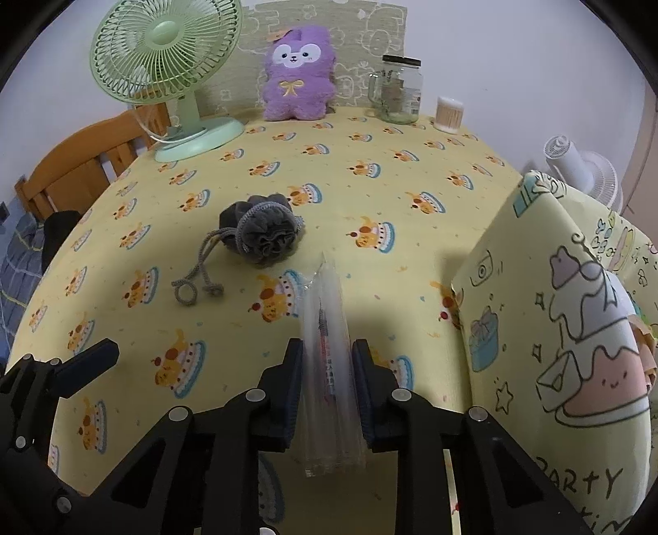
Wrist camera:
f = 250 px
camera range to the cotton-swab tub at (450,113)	36.3 cm
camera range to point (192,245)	18.8 cm
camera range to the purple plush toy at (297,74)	33.1 cm
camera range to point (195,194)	23.9 cm
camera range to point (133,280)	16.6 cm
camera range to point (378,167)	26.6 cm
